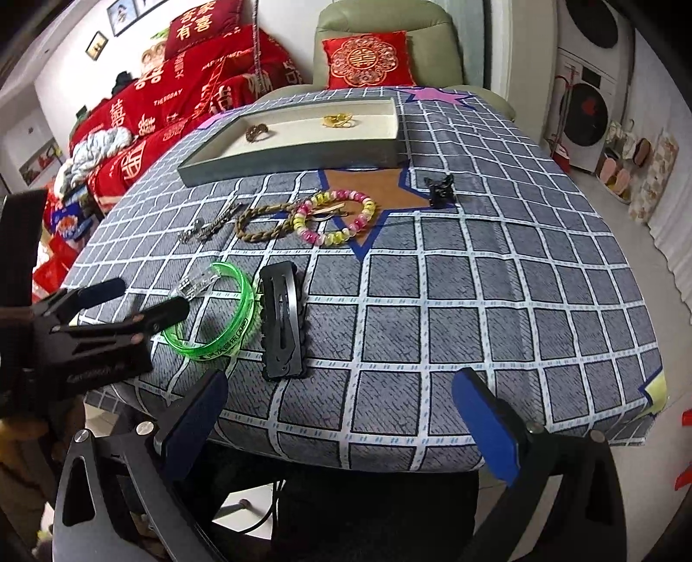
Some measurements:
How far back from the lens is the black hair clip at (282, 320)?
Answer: 0.164 m.
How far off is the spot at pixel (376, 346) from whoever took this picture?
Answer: 0.152 m.
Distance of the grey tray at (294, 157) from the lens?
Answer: 0.263 m.
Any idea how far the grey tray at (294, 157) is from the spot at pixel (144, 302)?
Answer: 0.215 m.
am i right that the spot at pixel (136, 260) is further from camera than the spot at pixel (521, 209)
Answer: Yes.
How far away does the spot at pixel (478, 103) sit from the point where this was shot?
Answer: 0.432 m.
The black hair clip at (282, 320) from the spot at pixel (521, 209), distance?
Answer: 0.235 m.
